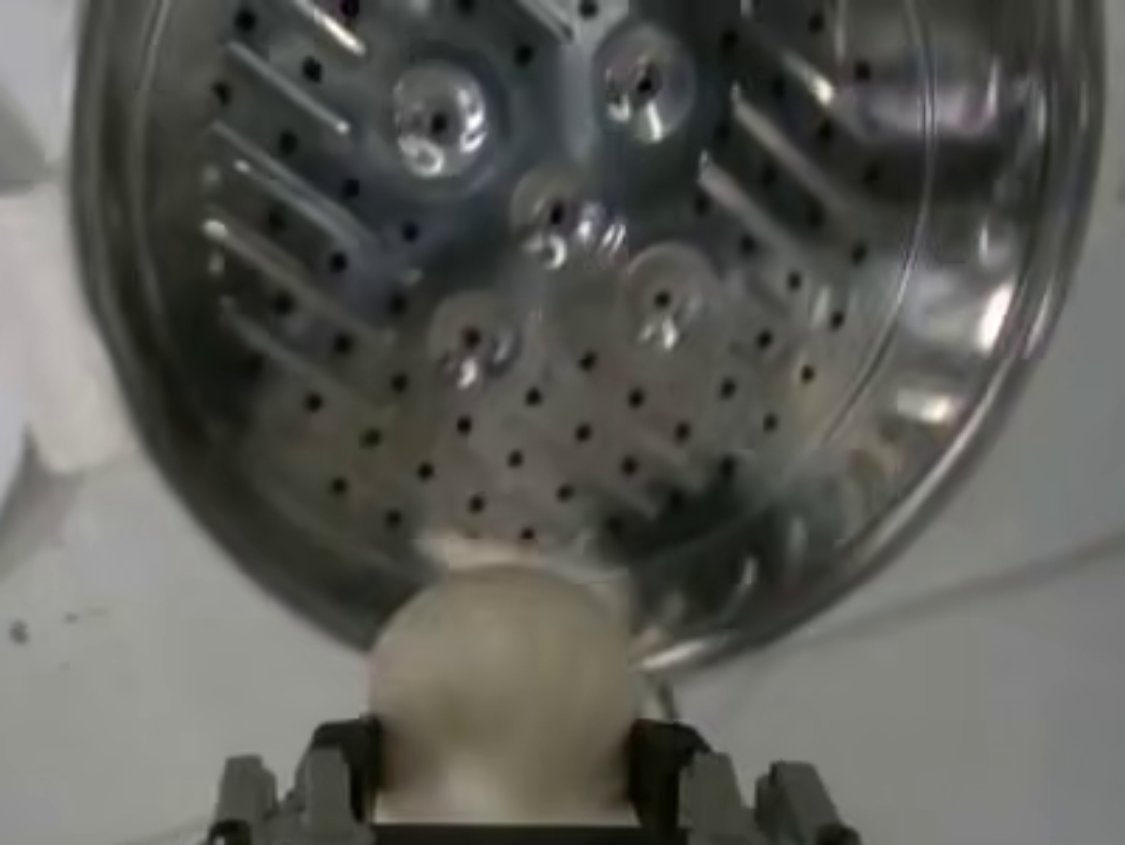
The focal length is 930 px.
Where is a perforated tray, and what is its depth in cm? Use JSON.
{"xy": [562, 254], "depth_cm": 33.9}
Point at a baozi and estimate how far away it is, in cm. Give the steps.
Position in the image: (500, 686)
Opposite edges: (371, 693), (641, 693)
Apparent size = 641 - 371 = 270 px
Physical size ≈ 6.6 cm
Distance = focal length * physical size / apparent size = 930 * 6.6 / 270 = 22.7 cm
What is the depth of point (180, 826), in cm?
56.9
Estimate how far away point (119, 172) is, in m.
0.262
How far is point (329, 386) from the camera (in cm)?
34.3
